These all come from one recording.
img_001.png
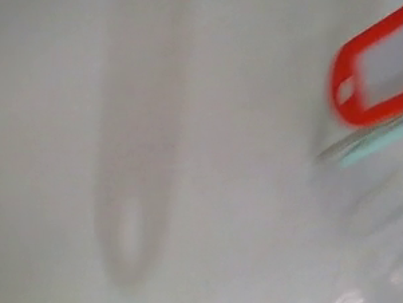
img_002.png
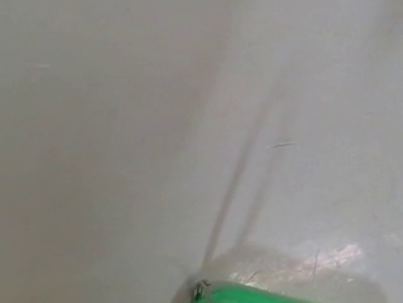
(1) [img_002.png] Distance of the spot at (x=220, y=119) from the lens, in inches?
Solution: Approximately 4.2 inches.
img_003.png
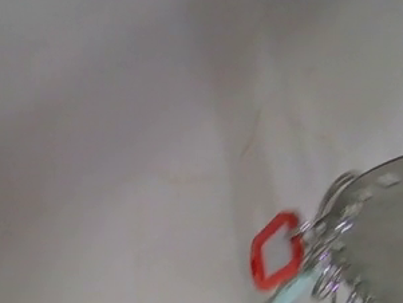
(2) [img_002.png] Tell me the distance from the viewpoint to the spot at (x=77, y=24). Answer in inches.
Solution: Depth: 3.9 inches.
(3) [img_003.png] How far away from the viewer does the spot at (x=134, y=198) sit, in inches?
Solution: About 10.1 inches from the camera.
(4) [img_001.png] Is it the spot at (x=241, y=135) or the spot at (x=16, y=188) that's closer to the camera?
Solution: The spot at (x=16, y=188) is closest.
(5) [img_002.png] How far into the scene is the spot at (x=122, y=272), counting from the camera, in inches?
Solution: It's about 4.1 inches away.
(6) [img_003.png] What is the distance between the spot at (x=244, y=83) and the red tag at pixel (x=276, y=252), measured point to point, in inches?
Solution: ~4.0 inches
